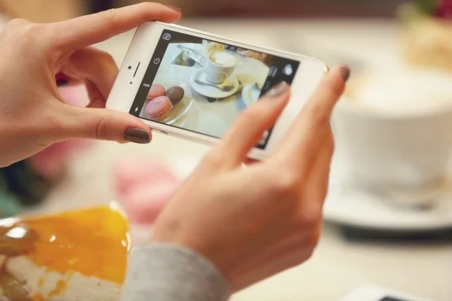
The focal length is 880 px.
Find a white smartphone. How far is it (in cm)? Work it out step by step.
Pixel: (207, 83)
Edge pixels: (117, 77), (313, 89)
Size in pixels = sqrt((313 - 117)^2 + (89 - 77)^2) = 196 px
Actual size: about 11.3 cm
Depth = focal length * actual size / size in pixels = 880 * 11.3 / 196 = 50.7 cm
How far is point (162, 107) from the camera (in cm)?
50.6
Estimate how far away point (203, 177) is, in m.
0.422
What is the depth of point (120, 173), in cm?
69.7
